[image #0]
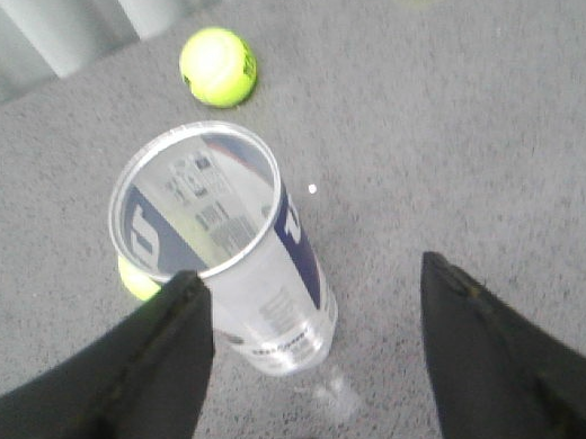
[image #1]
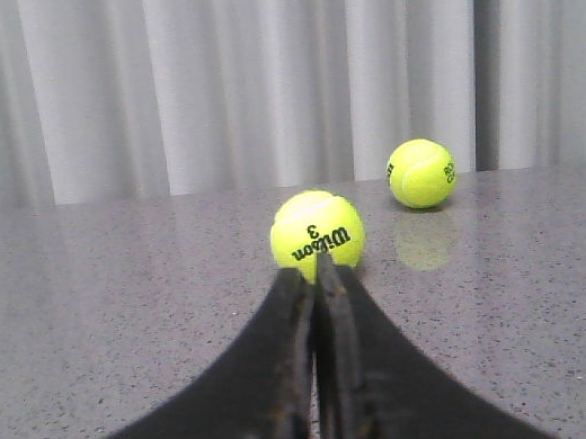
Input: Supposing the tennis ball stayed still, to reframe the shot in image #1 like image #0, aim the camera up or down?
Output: Down.
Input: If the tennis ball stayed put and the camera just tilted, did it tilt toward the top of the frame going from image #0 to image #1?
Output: Yes.
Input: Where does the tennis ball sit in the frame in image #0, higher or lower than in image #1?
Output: Higher.
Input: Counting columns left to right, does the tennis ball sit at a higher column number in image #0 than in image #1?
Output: No.
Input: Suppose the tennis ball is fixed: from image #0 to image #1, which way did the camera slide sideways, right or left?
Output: Left.
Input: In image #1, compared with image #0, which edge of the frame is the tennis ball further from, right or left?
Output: Left.
